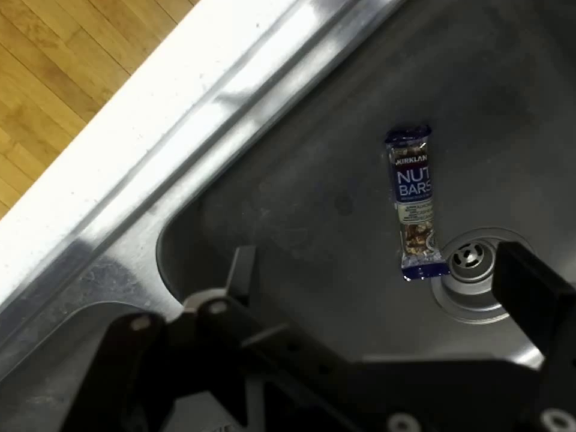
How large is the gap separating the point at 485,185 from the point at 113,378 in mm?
417

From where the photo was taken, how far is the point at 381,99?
1.310 ft

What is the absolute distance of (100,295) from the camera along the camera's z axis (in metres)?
0.338

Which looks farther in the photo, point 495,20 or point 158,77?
point 495,20

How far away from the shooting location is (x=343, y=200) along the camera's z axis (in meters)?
0.438

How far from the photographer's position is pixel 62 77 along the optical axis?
112.6cm

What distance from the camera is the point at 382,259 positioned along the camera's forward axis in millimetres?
464

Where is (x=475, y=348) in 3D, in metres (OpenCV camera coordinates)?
(0.216, 0.153, 0.503)

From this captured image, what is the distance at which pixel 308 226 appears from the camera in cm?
44.8

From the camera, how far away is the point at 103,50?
1.099m

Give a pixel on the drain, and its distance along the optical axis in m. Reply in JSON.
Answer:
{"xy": [473, 270], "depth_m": 0.480}

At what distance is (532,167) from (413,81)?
0.484 ft

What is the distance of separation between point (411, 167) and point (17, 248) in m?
0.329

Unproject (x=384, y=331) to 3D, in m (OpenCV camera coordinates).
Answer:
(0.110, 0.132, 0.500)

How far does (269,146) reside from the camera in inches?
16.17

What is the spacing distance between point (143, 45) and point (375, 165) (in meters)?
0.886

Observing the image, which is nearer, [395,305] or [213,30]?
[213,30]
